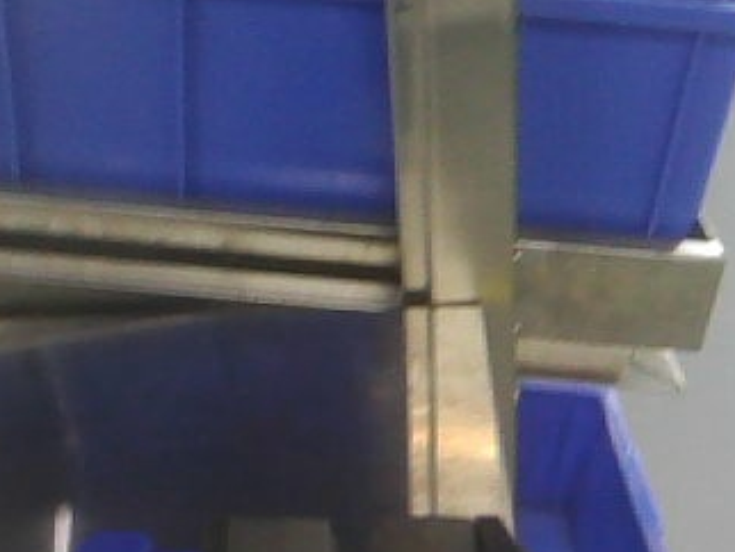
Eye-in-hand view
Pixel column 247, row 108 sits 65.3 centimeters from the camera.
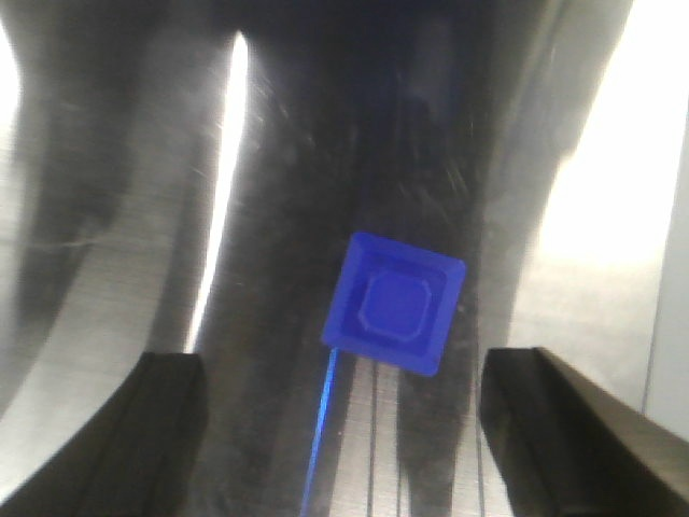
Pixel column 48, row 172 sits 27.8 centimeters from the camera.
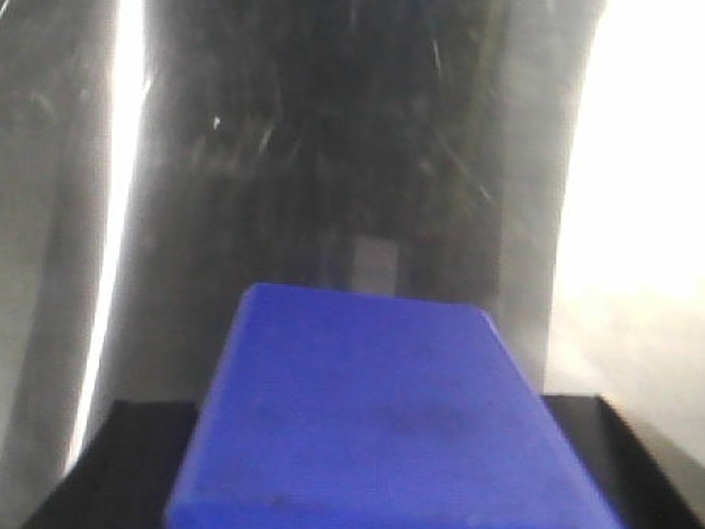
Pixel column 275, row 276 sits 21.3 centimeters from the camera.
